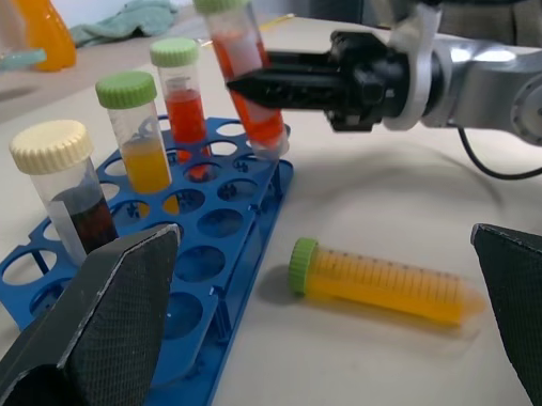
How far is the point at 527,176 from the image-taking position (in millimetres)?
332

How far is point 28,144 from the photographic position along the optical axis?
192 mm

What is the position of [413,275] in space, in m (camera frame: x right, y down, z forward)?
(0.080, 0.041, 0.234)

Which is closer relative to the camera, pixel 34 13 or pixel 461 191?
pixel 461 191

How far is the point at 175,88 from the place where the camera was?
31.2 cm

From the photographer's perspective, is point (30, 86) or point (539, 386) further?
point (30, 86)

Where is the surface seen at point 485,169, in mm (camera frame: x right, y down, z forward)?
(180, -28, 344)

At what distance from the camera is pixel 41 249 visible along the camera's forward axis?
0.809 ft

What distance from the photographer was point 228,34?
0.254 meters

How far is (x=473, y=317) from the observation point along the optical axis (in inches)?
9.38

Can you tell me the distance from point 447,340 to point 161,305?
193 mm

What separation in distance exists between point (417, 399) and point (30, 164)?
0.214 m

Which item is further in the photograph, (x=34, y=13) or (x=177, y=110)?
(x=34, y=13)

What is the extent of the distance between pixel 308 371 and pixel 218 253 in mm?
80

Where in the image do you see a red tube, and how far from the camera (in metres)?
[244,62], 0.265 metres

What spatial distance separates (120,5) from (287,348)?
0.886 meters

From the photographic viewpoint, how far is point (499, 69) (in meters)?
0.262

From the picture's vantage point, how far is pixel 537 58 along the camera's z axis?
0.263 meters
